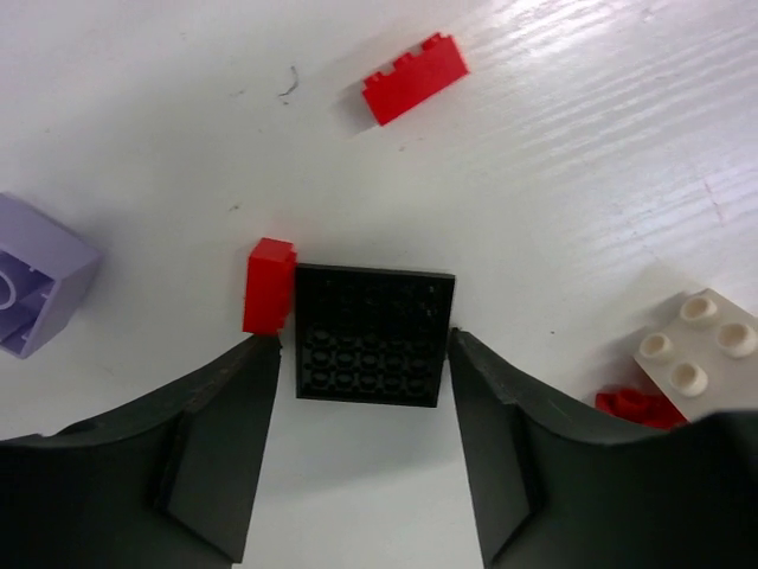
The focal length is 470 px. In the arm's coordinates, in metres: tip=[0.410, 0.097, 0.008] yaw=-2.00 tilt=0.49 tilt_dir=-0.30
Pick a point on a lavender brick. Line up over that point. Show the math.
Lavender brick: pixel (37, 291)
Where the gripper would land: (362, 342)
Offset right in the picture ≈ -0.085 m
Offset up in the picture ≈ 0.025 m
Picture right, in the arm's axes = (cos(yaw), sin(yaw)) = (cos(-2.00), sin(-2.00)) = (-0.416, -0.909)
Picture up, in the arm's axes = (-sin(yaw), cos(yaw)) = (0.909, -0.416)
Move = offset right × picture right + offset up × picture up = -0.085 × (-0.416, -0.909) + 0.025 × (0.909, -0.416) = (0.058, 0.067) m
Target = tip + move = (0.410, 0.097) + (0.058, 0.067) = (0.468, 0.164) m
Length of the move = √(0.058² + 0.067²) = 0.089 m
Already lined up (within 0.02 m)? 0.089 ≥ 0.02, so no
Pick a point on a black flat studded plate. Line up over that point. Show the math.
Black flat studded plate: pixel (373, 336)
Where the gripper would land: (362, 342)
Offset right in the picture ≈ 0.004 m
Offset up in the picture ≈ 0.003 m
Picture right, in the arm's axes = (cos(yaw), sin(yaw)) = (cos(-2.00), sin(-2.00)) = (-0.416, -0.909)
Picture up, in the arm's axes = (-sin(yaw), cos(yaw)) = (0.909, -0.416)
Move = offset right × picture right + offset up × picture up = 0.004 × (-0.416, -0.909) + 0.003 × (0.909, -0.416) = (0.001, -0.005) m
Target = tip + move = (0.410, 0.097) + (0.001, -0.005) = (0.411, 0.092) m
Length of the move = √(0.001² + (-0.005)²) = 0.005 m
Already lined up (within 0.02 m)? 0.005 < 0.02, so yes
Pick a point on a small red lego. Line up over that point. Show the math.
Small red lego: pixel (270, 285)
Where the gripper would land: (362, 342)
Offset right in the picture ≈ -0.023 m
Offset up in the picture ≈ 0.025 m
Picture right, in the arm's axes = (cos(yaw), sin(yaw)) = (cos(-2.00), sin(-2.00)) = (-0.416, -0.909)
Picture up, in the arm's axes = (-sin(yaw), cos(yaw)) = (0.909, -0.416)
Move = offset right × picture right + offset up × picture up = -0.023 × (-0.416, -0.909) + 0.025 × (0.909, -0.416) = (0.032, 0.011) m
Target = tip + move = (0.410, 0.097) + (0.032, 0.011) = (0.442, 0.108) m
Length of the move = √(0.032² + 0.011²) = 0.034 m
Already lined up (within 0.02 m)? 0.034 ≥ 0.02, so no
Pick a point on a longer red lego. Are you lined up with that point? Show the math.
Longer red lego: pixel (413, 78)
Where the gripper would land: (362, 342)
Offset right in the picture ≈ 0.015 m
Offset up in the picture ≈ 0.076 m
Picture right, in the arm's axes = (cos(yaw), sin(yaw)) = (cos(-2.00), sin(-2.00)) = (-0.416, -0.909)
Picture up, in the arm's axes = (-sin(yaw), cos(yaw)) = (0.909, -0.416)
Move = offset right × picture right + offset up × picture up = 0.015 × (-0.416, -0.909) + 0.076 × (0.909, -0.416) = (0.063, -0.045) m
Target = tip + move = (0.410, 0.097) + (0.063, -0.045) = (0.473, 0.052) m
Length of the move = √(0.063² + (-0.045)²) = 0.077 m
Lined up (within 0.02 m)? 0.077 ≥ 0.02, so no
